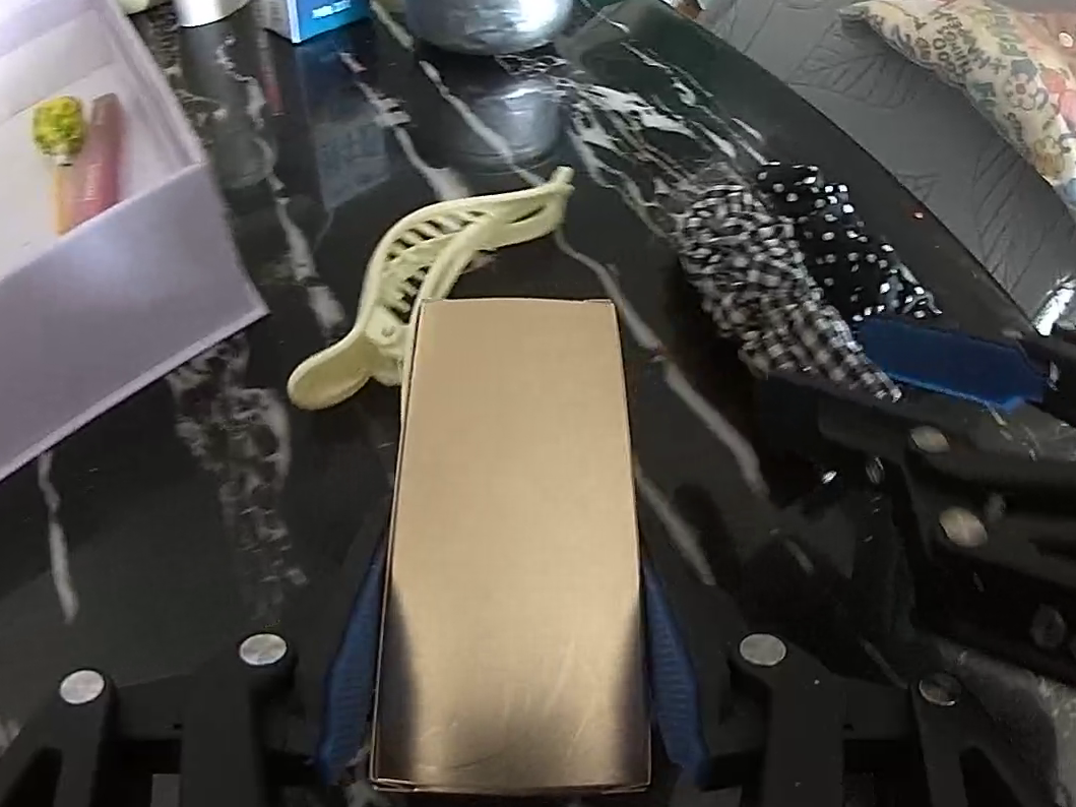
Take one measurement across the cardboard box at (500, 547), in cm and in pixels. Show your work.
Physical size ≈ 4.4 cm
Endpoints: (389, 547), (637, 547)
Size in the image = 637 − 389 = 248 px
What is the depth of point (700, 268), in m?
0.178
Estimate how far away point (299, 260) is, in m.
0.190
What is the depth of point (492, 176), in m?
0.219
